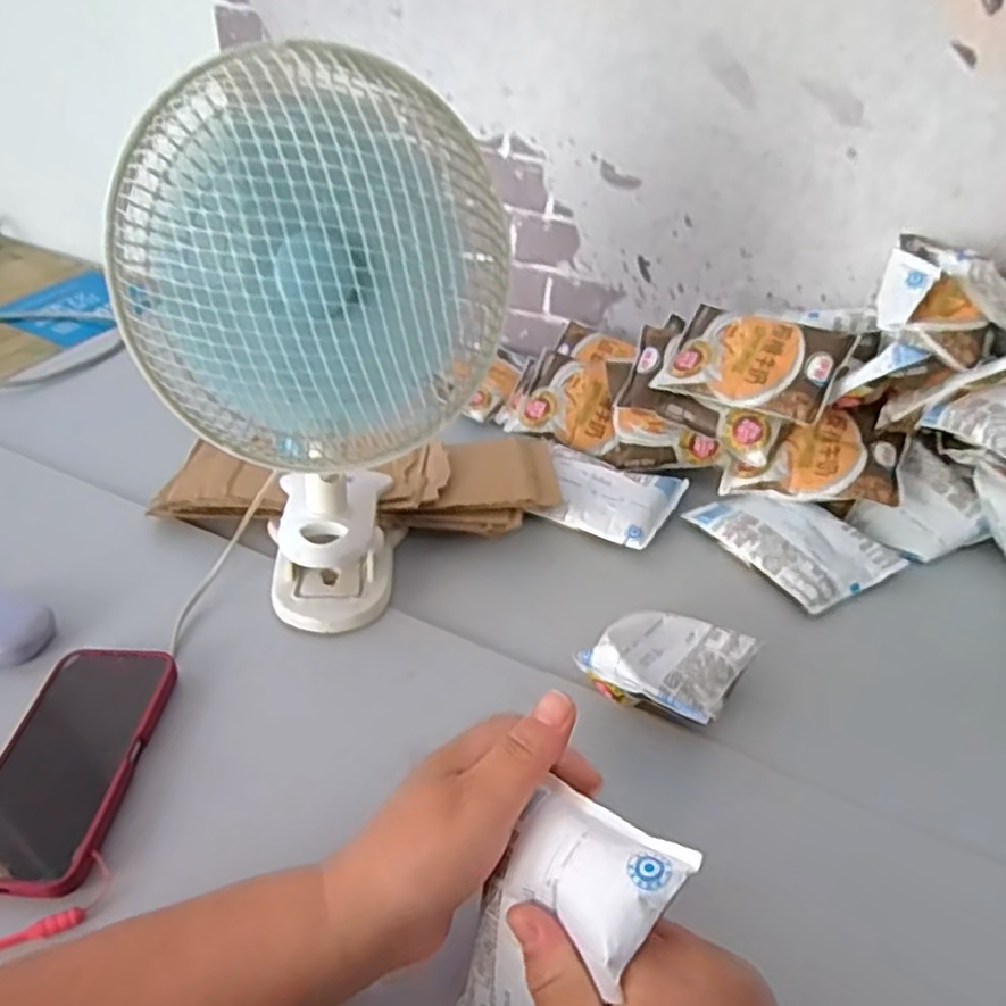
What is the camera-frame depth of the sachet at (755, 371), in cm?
64.4
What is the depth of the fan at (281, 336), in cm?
50.0
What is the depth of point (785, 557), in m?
0.608
